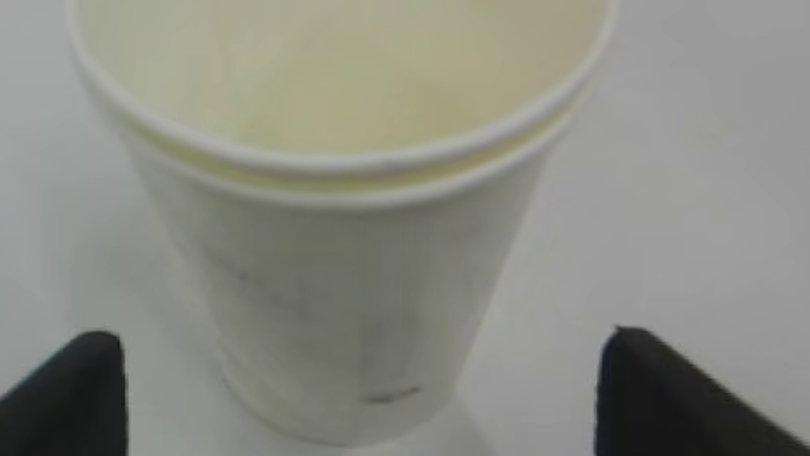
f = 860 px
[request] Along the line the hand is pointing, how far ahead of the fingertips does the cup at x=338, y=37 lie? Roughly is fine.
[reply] Around 6 centimeters forward.
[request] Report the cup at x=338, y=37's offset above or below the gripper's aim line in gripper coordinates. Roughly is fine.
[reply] It's 4 centimeters up.
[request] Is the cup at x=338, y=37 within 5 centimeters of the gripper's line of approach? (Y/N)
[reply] Y
